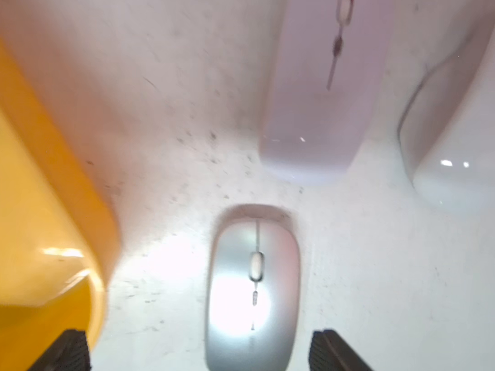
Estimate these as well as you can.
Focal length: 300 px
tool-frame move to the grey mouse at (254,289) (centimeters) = right: 3.0 / down: 6.2 / forward: 8.2
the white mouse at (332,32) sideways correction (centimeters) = right: 7.0
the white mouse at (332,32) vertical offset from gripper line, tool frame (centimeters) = up: 7.8
